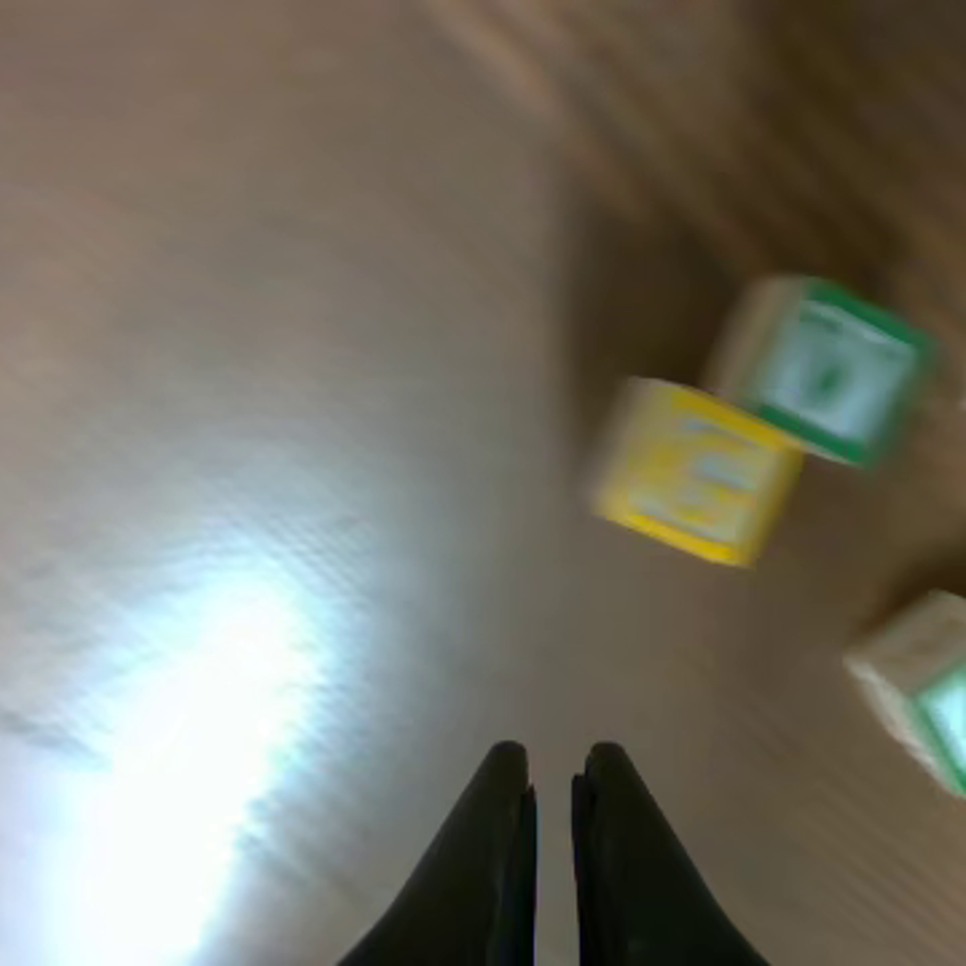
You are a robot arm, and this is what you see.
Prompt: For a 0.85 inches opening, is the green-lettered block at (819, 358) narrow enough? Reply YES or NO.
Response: NO

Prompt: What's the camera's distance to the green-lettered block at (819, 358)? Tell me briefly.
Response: Depth: 6.9 inches.

